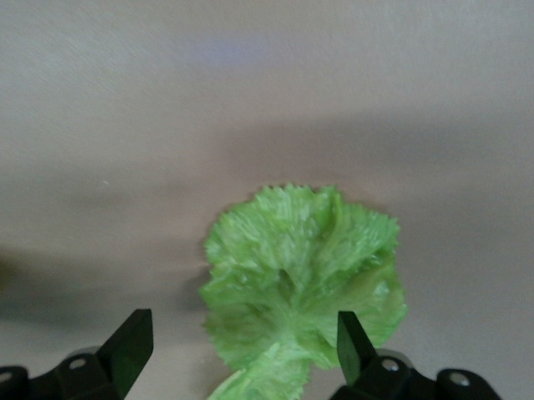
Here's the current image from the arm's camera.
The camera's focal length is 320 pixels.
> What's the move from fingertips to the lettuce, per gripper axis? A rough figure will do.
30 mm to the right; 15 mm up; 20 mm forward
